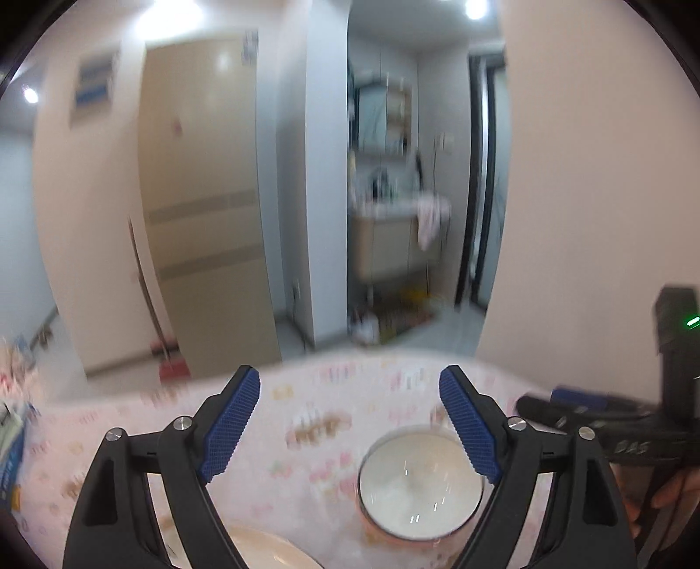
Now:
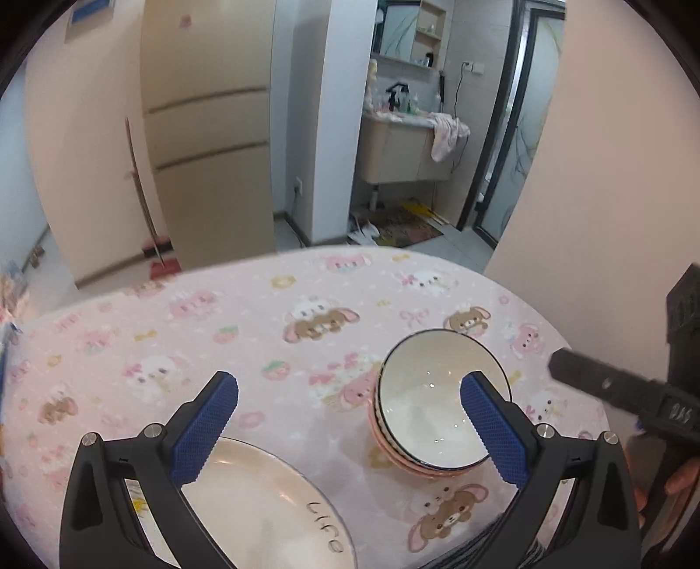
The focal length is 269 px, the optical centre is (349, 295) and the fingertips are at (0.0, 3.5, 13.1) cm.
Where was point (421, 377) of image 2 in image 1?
[406, 470]
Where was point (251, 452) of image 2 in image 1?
[260, 535]
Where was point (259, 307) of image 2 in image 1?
[263, 416]
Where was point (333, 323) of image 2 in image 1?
[328, 427]
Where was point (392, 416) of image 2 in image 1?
[377, 503]
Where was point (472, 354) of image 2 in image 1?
[452, 449]
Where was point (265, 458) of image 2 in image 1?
[272, 539]
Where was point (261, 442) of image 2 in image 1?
[270, 528]
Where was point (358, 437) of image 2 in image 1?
[355, 521]
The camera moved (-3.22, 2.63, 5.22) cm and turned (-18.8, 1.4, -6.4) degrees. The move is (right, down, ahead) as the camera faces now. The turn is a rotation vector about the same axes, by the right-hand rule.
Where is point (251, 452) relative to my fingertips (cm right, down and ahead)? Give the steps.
In image 1: (260, 535)
Lens distortion: too large to triangulate
Estimated depth ≈ 17.2 cm
Right of the camera ≈ -7.6 cm
Down from the camera ≈ 12.1 cm
From the fingertips = (right, down, depth) - fingertips = (-7.6, 12.1, 17.2) - (0.0, 3.5, 13.1) = (-7.6, 8.6, 4.1) cm
Between the fingers? no
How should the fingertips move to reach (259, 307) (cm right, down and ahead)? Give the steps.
In image 1: (263, 416)
Lens distortion: too large to triangulate
Estimated depth ≈ 33.9 cm
Right of the camera ≈ -11.8 cm
Down from the camera ≈ 1.6 cm
From the fingertips = (right, down, depth) - fingertips = (-11.8, 1.6, 33.9) - (0.0, 3.5, 13.1) = (-11.8, -1.9, 20.8) cm
Between the fingers? no
